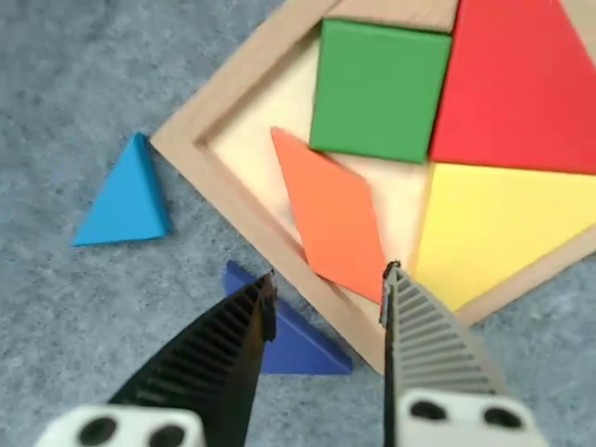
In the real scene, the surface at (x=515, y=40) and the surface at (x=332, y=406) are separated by 0.15 m, point to point.
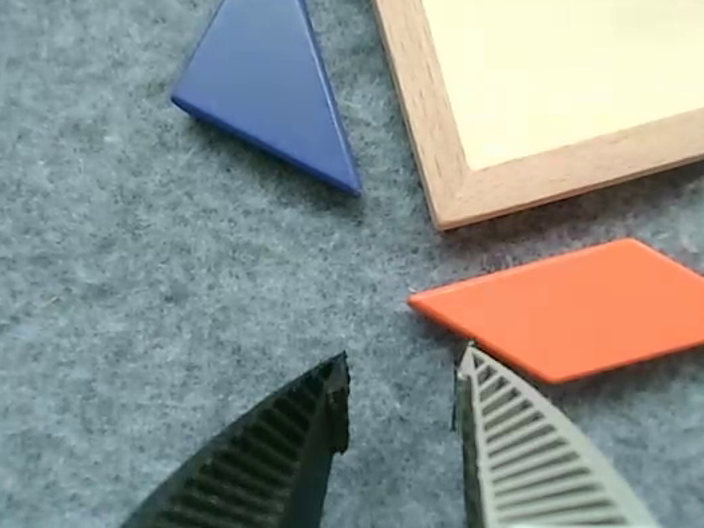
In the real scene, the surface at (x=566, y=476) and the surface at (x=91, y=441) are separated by 0.10 m, point to point.
